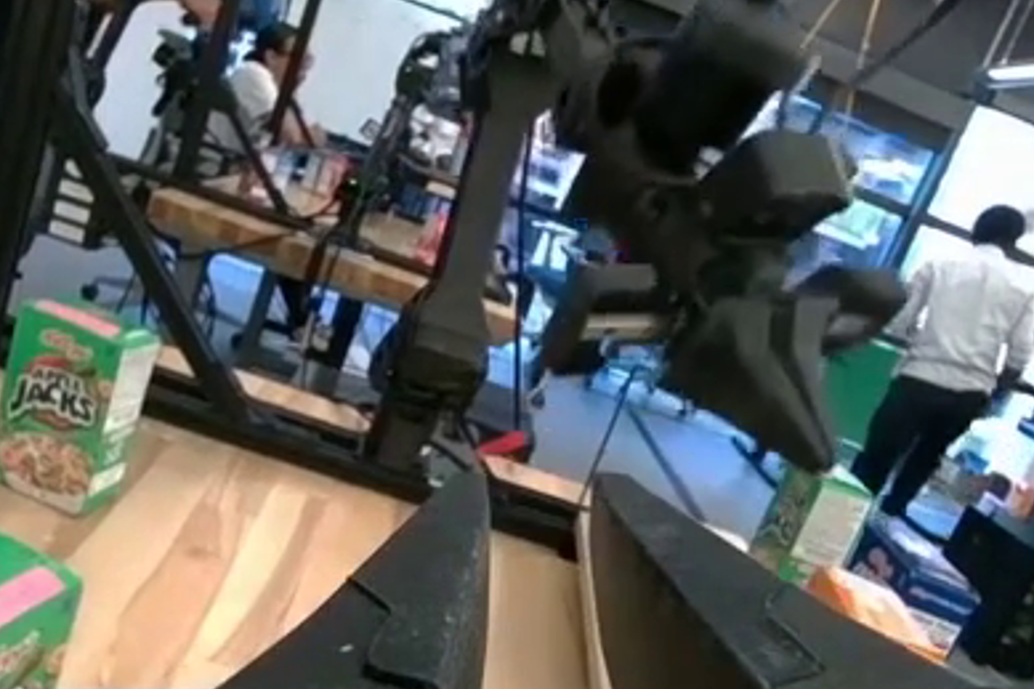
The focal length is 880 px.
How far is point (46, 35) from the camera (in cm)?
64.6
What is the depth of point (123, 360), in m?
0.523
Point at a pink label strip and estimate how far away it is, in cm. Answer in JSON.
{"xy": [35, 589], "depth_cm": 27.8}
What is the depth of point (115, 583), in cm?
49.7
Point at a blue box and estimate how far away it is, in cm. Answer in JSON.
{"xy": [897, 559], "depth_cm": 50.6}
